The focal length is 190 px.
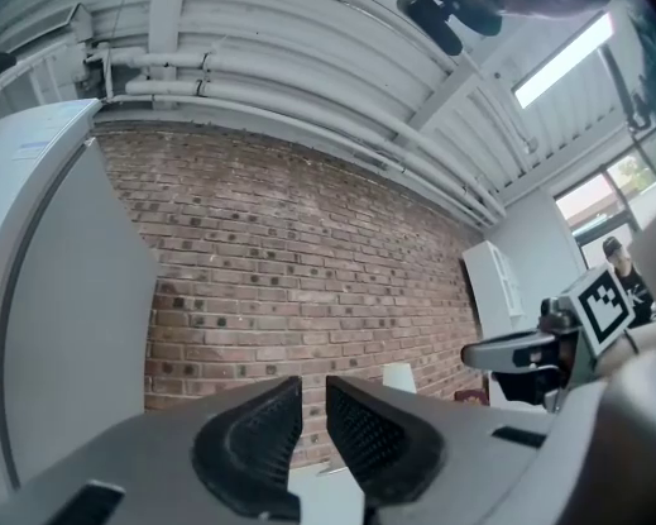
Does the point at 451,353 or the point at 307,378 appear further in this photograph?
the point at 451,353

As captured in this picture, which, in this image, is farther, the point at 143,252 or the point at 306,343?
the point at 306,343

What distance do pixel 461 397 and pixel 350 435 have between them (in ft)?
3.595

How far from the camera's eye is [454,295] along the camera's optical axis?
4.562 ft

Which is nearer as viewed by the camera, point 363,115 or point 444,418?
point 444,418

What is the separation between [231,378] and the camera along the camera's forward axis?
54.0cm

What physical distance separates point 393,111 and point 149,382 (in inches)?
88.54

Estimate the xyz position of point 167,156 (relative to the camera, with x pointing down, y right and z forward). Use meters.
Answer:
(-0.596, -0.839, 0.764)

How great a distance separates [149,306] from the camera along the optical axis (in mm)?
447

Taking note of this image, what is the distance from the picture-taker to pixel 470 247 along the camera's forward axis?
78.82 inches

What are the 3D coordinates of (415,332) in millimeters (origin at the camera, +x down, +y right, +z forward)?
(395, 512, 1023)

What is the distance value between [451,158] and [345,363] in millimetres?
1745

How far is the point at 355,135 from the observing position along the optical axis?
1.205 meters

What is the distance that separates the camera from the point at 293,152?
1.195 metres

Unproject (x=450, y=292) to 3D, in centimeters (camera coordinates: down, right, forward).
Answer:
(22.2, 96.8, 137.2)

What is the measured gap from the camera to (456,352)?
1151 mm

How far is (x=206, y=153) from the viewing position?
0.883 meters

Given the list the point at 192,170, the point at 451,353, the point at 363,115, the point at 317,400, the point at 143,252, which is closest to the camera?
the point at 143,252

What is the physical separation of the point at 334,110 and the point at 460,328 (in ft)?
6.234

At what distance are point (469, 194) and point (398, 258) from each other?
151.0 cm

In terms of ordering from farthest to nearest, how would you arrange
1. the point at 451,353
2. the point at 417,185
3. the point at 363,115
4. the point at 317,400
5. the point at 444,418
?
the point at 417,185, the point at 363,115, the point at 451,353, the point at 317,400, the point at 444,418

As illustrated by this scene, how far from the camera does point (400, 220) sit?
1.414m

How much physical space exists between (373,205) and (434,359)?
108.7 cm
